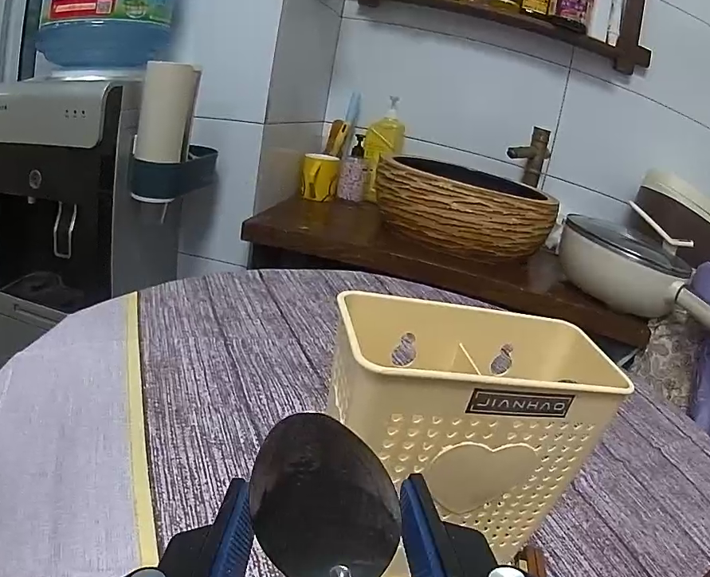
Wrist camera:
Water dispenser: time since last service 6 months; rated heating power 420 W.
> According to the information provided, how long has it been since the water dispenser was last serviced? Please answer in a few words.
6 months
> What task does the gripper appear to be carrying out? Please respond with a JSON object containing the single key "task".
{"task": "placing a spoon into the cream utensil holder"}
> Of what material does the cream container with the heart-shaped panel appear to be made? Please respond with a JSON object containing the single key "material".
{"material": "plastic"}
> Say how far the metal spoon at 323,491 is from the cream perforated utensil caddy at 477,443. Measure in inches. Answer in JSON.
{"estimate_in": 4.7}
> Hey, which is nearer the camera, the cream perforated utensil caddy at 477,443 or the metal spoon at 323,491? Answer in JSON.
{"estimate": "metal spoon"}
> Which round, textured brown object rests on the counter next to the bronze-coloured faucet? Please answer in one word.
Basin
